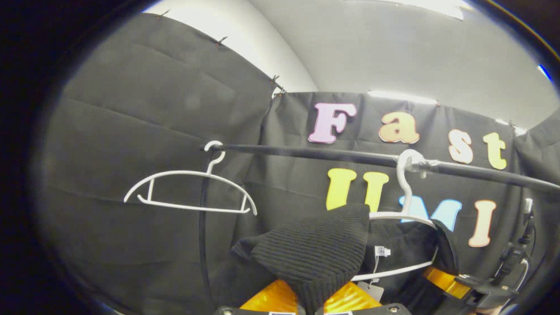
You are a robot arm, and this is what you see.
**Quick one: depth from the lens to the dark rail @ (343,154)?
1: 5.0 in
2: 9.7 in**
2

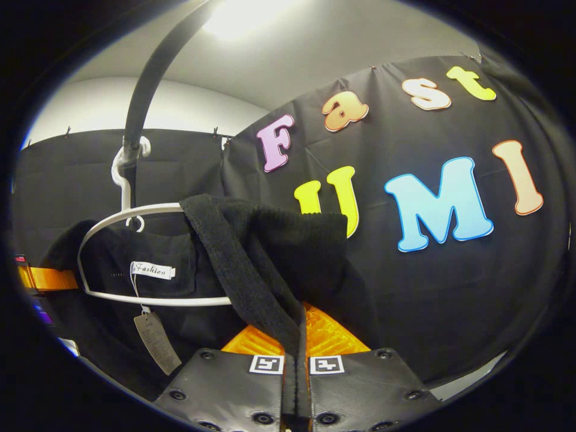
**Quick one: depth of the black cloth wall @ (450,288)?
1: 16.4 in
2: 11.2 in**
1

